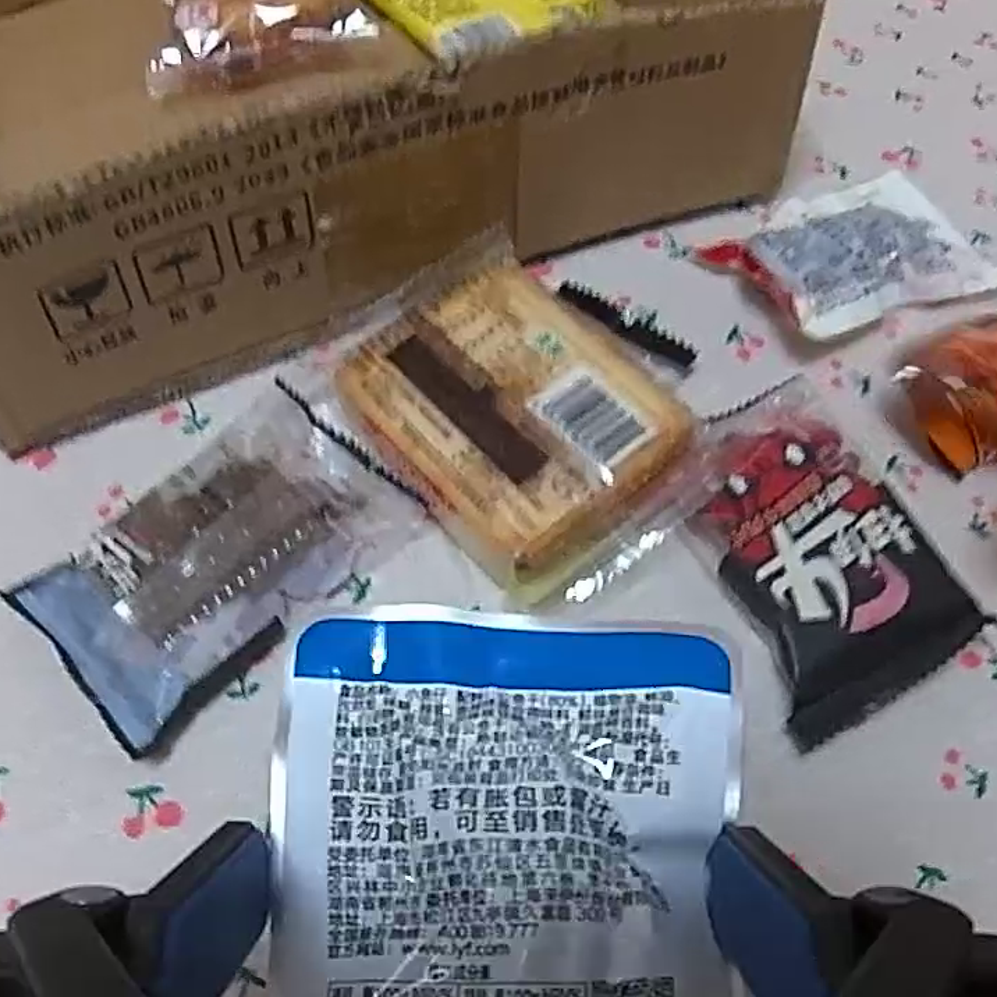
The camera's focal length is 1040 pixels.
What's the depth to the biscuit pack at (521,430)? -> 0.233m
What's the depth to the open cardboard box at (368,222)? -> 0.248m
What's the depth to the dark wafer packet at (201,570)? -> 0.228m
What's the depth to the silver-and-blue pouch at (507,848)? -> 0.149m
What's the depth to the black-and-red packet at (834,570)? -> 0.225m
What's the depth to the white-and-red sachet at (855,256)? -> 0.276m
